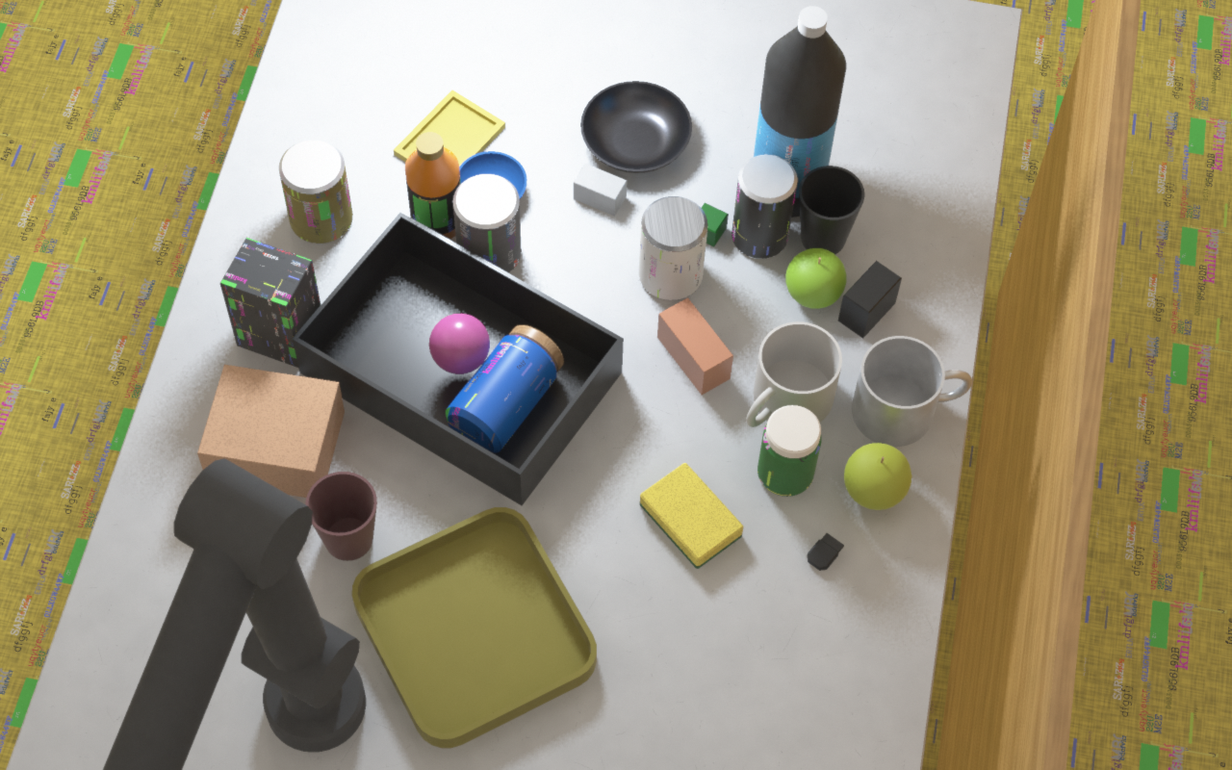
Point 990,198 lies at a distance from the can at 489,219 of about two feet.
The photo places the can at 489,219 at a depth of eight feet.
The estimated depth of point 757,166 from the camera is eight feet.
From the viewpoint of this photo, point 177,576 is seven feet away.
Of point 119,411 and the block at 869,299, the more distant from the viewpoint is point 119,411.
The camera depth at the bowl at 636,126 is eight feet.
